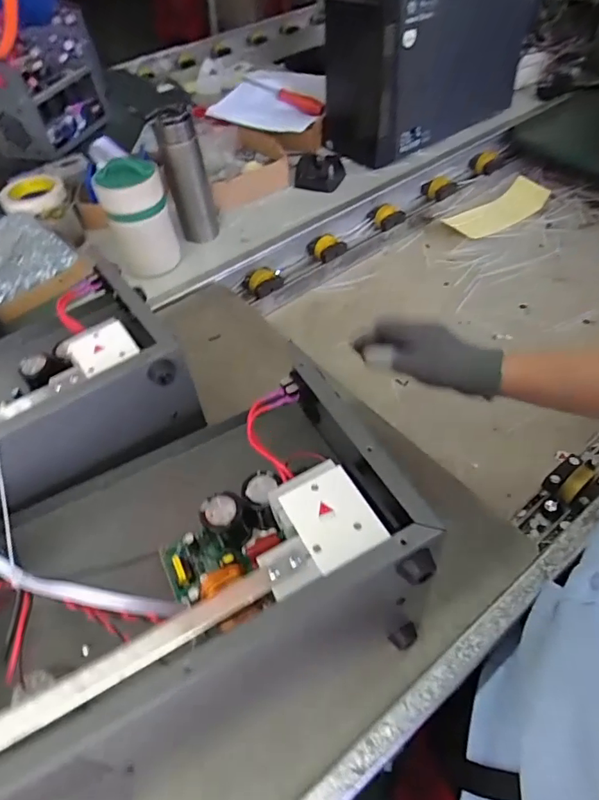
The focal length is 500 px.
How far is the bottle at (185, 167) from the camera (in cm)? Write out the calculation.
Opposite edges: (168, 109), (205, 243)
Real size ~ 23.0 cm
Size in the image = sqrt((205 - 168)**2 + (243 - 109)**2) = 139 px
Distance = focal length * real size / size in the image = 500 * 23.0 / 139 = 82.7 cm
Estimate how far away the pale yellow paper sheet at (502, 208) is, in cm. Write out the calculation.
Opposite edges: (458, 233), (543, 186)
Real size ~ 18.8 cm
Size in the image = sqrt((543 - 458)**2 + (233 - 186)**2) = 97 px
Distance = focal length * real size / size in the image = 500 * 18.8 / 97 = 96.9 cm
